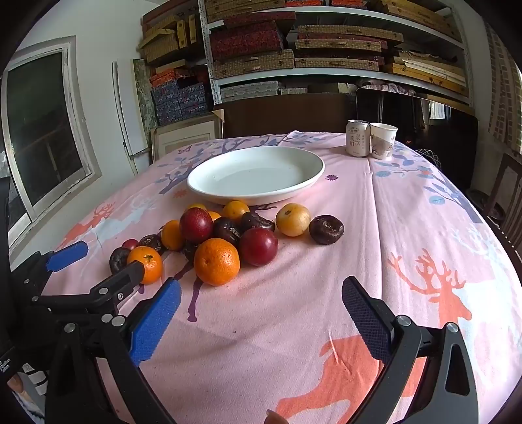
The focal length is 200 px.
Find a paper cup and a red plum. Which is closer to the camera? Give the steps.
Paper cup: pixel (383, 140), depth: about 38.3 cm
Red plum: pixel (259, 246), depth: about 19.6 cm
Compare the depths: 19.6 < 38.3
Closer: red plum
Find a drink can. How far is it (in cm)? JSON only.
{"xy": [358, 138], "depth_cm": 41.6}
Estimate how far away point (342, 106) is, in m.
0.999
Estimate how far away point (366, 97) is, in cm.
85.8
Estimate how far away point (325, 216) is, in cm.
23.8
